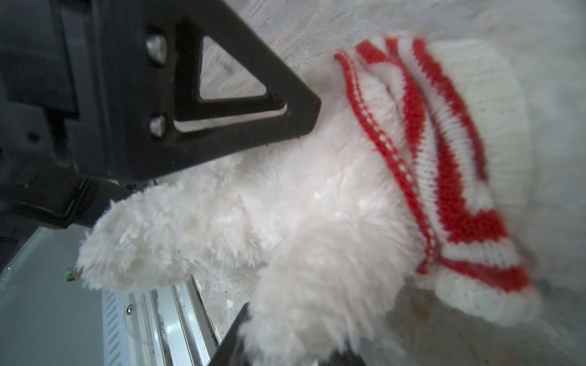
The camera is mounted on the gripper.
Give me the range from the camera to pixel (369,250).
0.070 m
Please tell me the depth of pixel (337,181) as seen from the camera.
0.083 m
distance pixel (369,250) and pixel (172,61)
0.085 m
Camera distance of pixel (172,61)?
0.064 m
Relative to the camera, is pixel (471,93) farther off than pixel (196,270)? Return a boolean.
false
